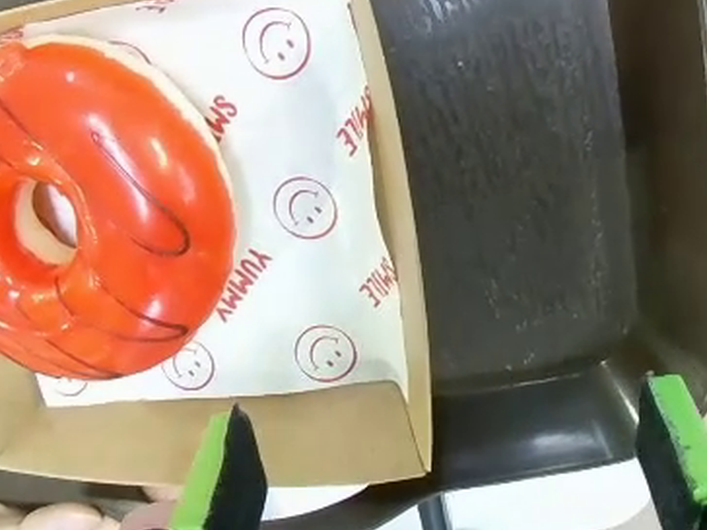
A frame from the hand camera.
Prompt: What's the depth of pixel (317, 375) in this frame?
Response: Roughly 0.197 metres.

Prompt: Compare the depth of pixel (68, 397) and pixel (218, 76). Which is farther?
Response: Pixel (68, 397).

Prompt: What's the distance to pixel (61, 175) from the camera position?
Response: Roughly 0.146 metres.

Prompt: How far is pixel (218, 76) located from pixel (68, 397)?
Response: Roughly 0.126 metres.

